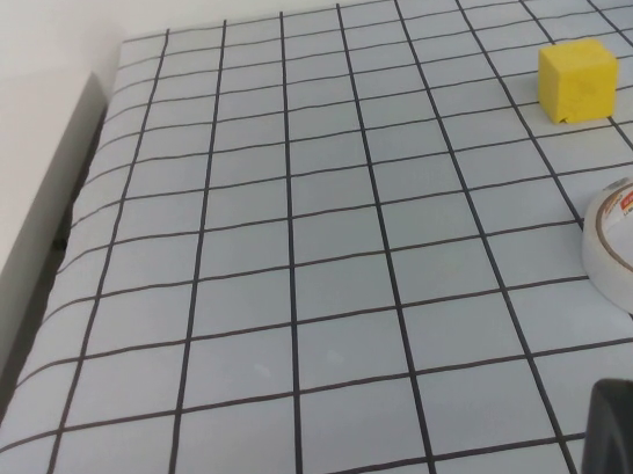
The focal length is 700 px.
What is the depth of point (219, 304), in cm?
36.0
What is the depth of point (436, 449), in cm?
27.9
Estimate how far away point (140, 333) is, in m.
0.35
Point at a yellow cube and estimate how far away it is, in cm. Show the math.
Pixel: (577, 72)
Edge pixels: (577, 41), (577, 121)
Apparent size = 121 - 41 = 80 px
Physical size ~ 5.1 cm
Distance = focal length * physical size / apparent size = 700 * 5.1 / 80 = 44.6 cm
